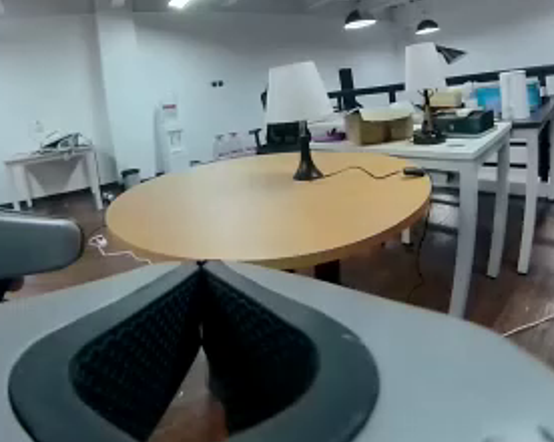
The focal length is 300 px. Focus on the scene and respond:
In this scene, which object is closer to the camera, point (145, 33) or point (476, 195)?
point (476, 195)

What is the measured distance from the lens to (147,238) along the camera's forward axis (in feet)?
2.170

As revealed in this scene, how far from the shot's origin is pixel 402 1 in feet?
14.991

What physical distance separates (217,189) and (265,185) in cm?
15.9

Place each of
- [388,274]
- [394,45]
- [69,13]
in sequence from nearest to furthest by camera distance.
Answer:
[388,274] < [69,13] < [394,45]

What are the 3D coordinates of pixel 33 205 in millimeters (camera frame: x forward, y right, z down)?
(3287, -3179, 24)

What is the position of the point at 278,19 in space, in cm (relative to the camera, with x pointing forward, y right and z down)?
(464.2, 17.5, -352.5)

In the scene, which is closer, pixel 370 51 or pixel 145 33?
pixel 145 33

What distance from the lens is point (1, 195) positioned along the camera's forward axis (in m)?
2.936

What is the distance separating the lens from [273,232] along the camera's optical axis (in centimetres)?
65.9

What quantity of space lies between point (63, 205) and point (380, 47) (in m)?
6.426

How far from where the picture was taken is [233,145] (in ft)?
15.244

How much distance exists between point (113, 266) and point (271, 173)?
1.549 meters

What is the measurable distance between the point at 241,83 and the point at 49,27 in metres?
3.122

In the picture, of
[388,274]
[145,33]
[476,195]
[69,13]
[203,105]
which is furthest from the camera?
[203,105]

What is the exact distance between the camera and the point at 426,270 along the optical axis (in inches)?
70.17

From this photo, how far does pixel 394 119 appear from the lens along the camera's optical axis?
1.250m

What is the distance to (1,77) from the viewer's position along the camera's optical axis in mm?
2440

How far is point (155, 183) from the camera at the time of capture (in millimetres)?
1116

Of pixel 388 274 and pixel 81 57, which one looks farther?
pixel 81 57

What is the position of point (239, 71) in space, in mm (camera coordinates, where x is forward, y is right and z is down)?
(4505, -538, -2405)

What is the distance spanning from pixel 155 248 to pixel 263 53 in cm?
498.8

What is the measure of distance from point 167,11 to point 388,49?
4157 mm
